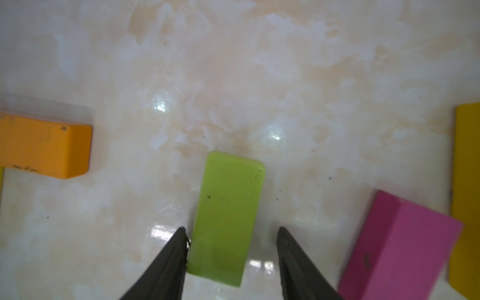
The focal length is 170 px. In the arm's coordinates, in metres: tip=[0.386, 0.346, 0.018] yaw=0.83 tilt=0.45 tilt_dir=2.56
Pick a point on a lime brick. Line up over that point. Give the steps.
Lime brick: pixel (228, 207)
Spot straight below the gripper: (236, 241)
Error right in the image ≈ -0.002 m
Error up in the image ≈ 0.023 m
Image right, in the arm's axes = (cos(yaw), sin(yaw)) = (cos(0.83), sin(0.83)) = (0.675, 0.738)
Image up, in the arm's axes = (-sin(yaw), cos(yaw)) = (-0.738, 0.675)
Move = error right · image right + error up · image up = -0.002 · (0.675, 0.738) + 0.023 · (-0.738, 0.675) = (-0.018, 0.014) m
Target = tip + move = (0.386, 0.346) + (-0.018, 0.014) = (0.368, 0.360) m
Length of the move = √((-0.018)² + 0.014²) = 0.023 m
Lined up before moving (within 0.02 m)? 0.023 ≥ 0.02, so no
